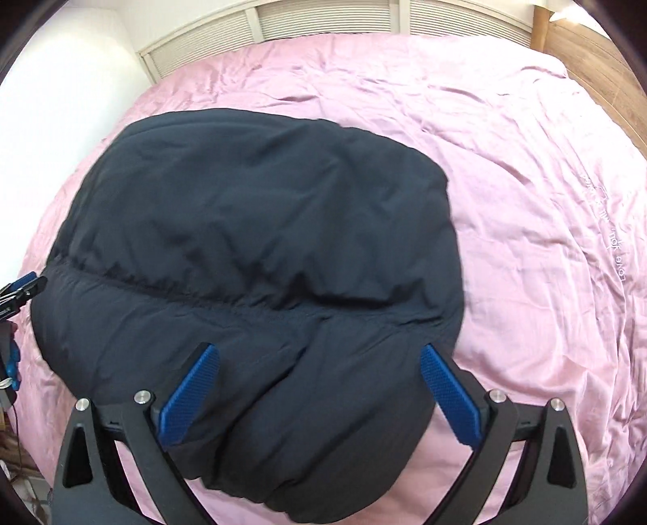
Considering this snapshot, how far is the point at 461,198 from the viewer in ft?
0.887

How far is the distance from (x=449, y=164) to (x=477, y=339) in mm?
244

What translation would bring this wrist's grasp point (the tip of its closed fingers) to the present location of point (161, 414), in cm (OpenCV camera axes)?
(-4.9, 0.7, -7.4)

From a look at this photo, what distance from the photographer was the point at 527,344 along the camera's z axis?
0.181 m

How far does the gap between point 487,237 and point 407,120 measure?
25.9 cm

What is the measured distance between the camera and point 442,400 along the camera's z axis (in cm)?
8.4

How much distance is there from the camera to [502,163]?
0.965 ft

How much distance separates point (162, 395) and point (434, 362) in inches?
4.32

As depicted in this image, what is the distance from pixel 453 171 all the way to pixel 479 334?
0.224 metres

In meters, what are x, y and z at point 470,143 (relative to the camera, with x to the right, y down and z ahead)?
(0.250, -0.213, 0.315)

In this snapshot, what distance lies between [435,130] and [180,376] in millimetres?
458

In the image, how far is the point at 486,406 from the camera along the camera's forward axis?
58 mm

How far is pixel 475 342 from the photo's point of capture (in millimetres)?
194

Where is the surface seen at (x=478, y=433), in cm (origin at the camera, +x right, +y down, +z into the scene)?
(5.0, 5.0, 5.3)

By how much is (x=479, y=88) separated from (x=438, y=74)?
0.334ft

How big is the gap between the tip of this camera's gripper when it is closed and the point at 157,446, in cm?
9.8

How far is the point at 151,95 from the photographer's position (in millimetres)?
648

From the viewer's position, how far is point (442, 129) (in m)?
0.334

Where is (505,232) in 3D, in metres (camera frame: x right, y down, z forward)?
(0.233, -0.050, 0.244)

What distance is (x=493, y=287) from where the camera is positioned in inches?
8.52
